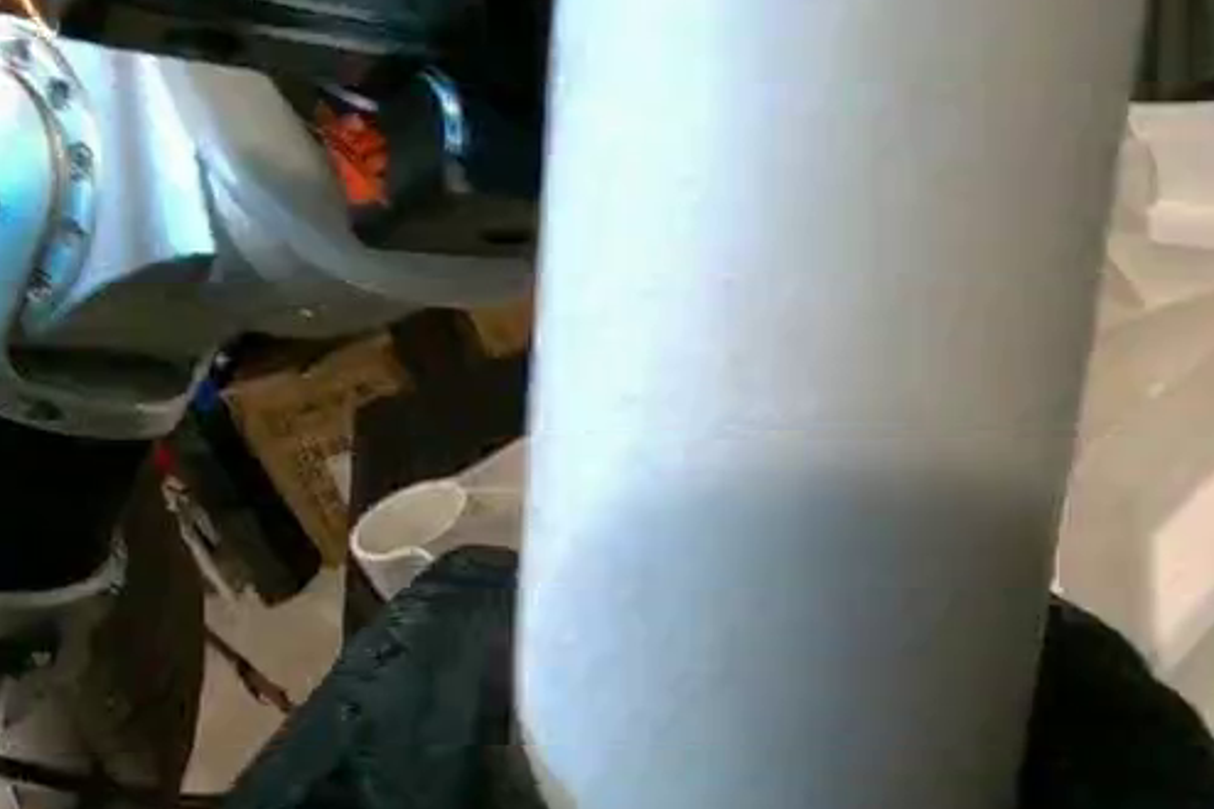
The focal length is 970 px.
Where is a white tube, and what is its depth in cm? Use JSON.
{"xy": [839, 129], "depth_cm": 5.8}
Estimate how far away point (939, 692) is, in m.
0.069
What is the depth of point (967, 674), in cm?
6.9
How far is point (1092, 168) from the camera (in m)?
0.064
